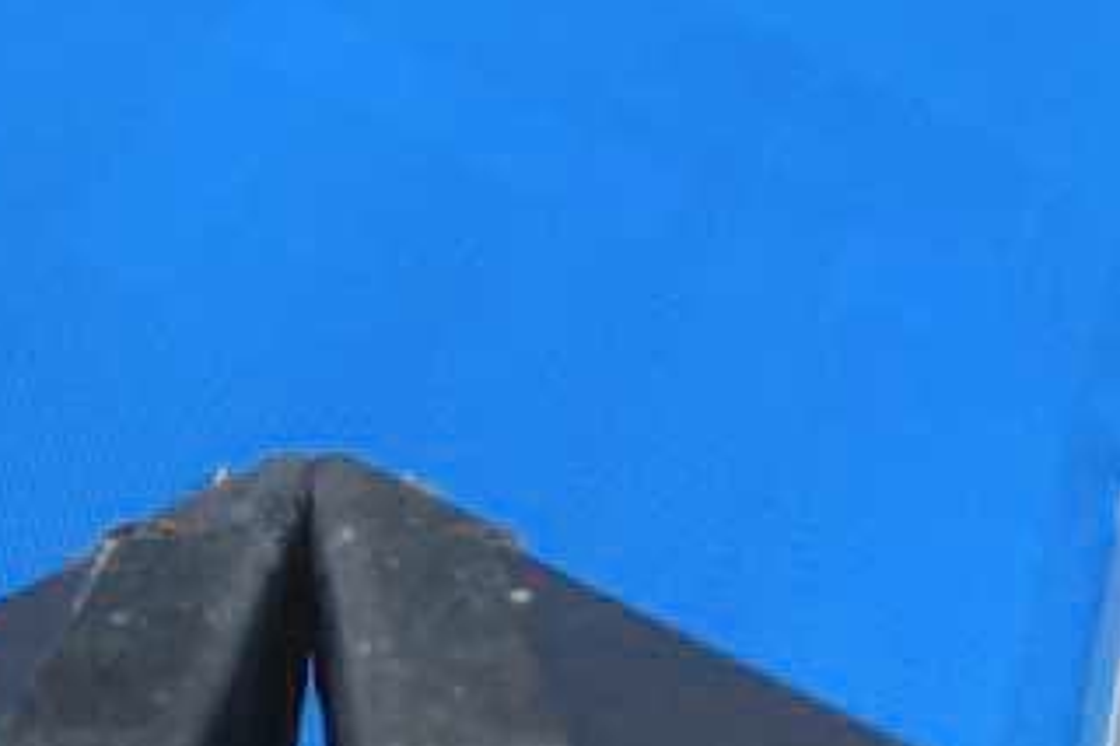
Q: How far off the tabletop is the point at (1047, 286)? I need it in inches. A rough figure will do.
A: 0 inches.
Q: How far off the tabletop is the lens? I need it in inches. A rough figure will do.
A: 9 inches.
